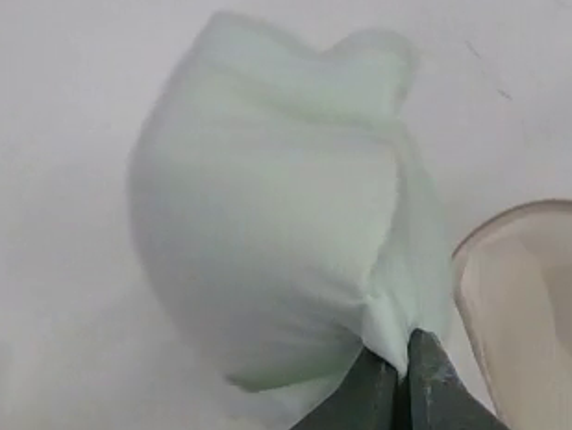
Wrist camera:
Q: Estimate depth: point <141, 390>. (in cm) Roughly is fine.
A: The depth is 41 cm.
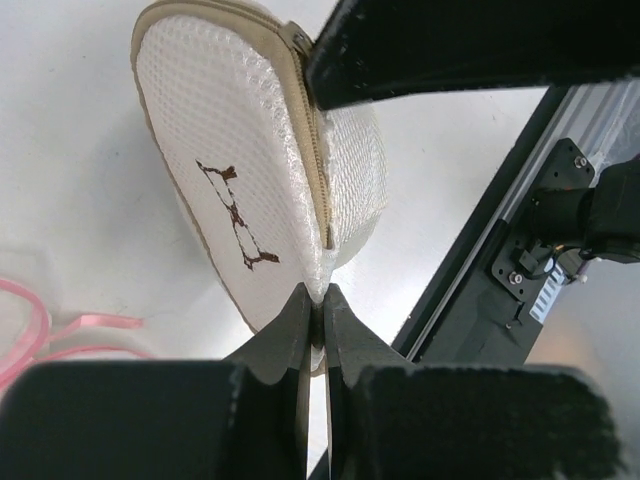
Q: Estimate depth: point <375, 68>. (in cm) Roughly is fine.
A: The depth is 10 cm.
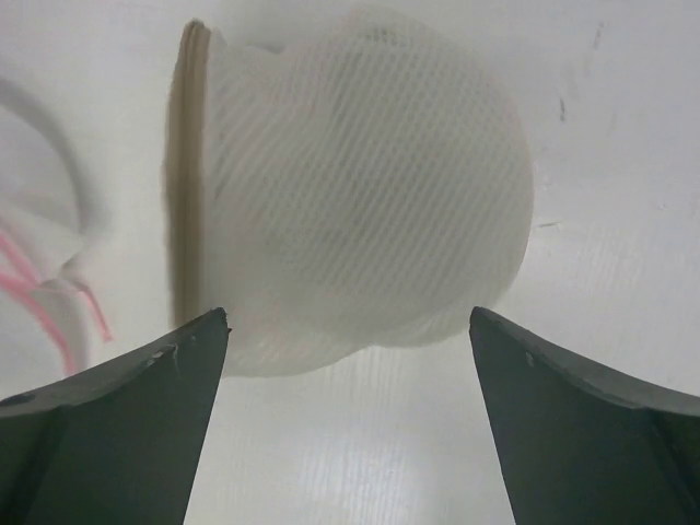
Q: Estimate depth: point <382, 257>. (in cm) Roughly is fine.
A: The depth is 28 cm.
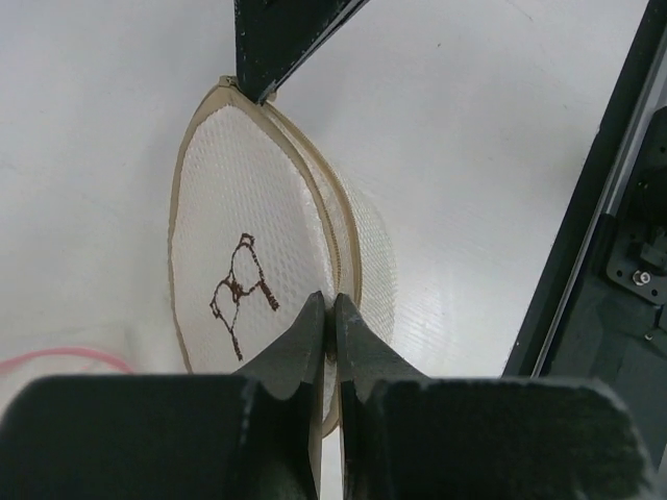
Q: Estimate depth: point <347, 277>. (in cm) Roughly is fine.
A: The depth is 15 cm.
